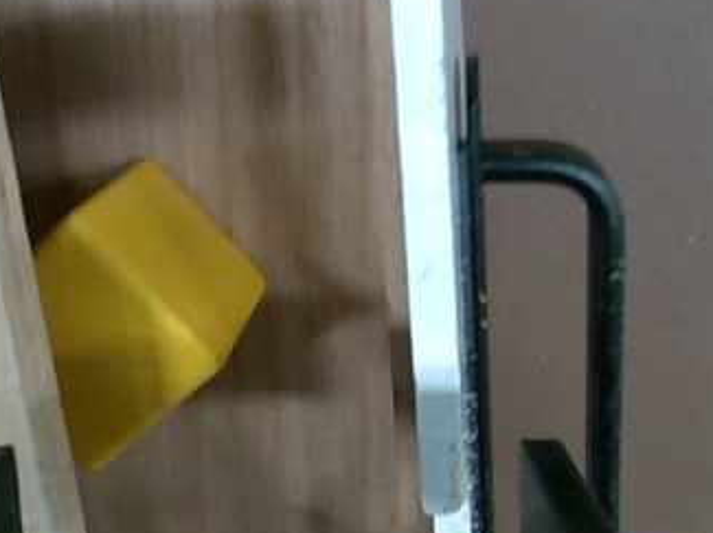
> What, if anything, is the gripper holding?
The gripper does not appear to be holding anything.
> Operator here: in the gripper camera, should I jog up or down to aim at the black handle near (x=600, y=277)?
up
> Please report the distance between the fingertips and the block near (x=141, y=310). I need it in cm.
~4.2cm
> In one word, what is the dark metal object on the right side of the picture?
Handle
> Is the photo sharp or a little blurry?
A little blurry
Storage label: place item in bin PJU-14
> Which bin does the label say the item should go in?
Bin PJU-14
